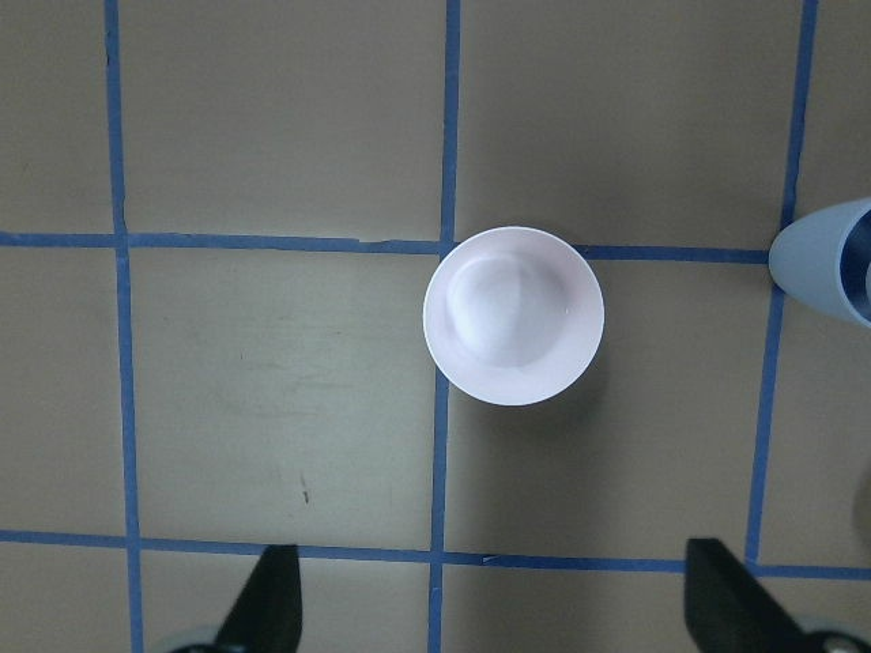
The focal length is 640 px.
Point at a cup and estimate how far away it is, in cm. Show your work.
Location: (512, 305)
Opposite edges: (423, 315), (603, 315)
Span in pixels = 603 − 423 = 180 px
Physical span ≈ 11.9 cm
Depth = focal length × physical span / span in pixels = 640 × 11.9 / 180 = 42.3 cm
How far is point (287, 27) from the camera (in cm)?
43.7
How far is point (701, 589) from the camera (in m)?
0.127
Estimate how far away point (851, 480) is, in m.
0.472
